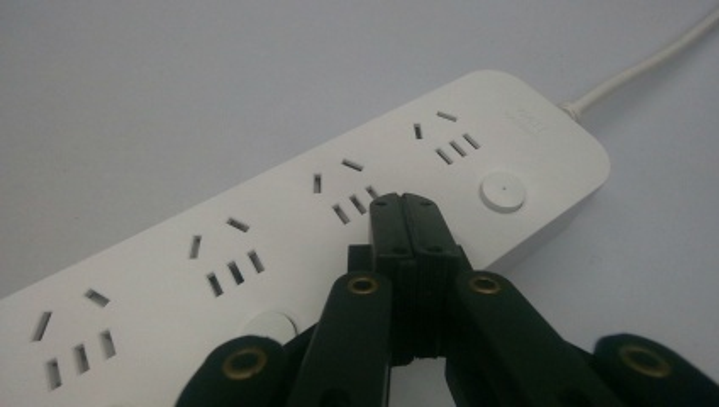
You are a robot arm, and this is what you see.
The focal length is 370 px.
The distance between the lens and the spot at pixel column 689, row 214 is 15.3 centimeters.
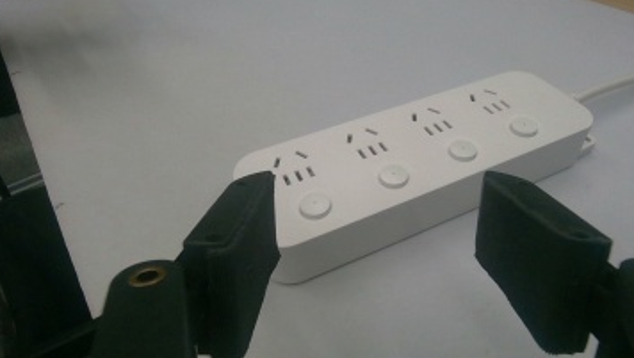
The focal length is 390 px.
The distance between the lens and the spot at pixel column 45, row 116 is 30.1 centimeters.
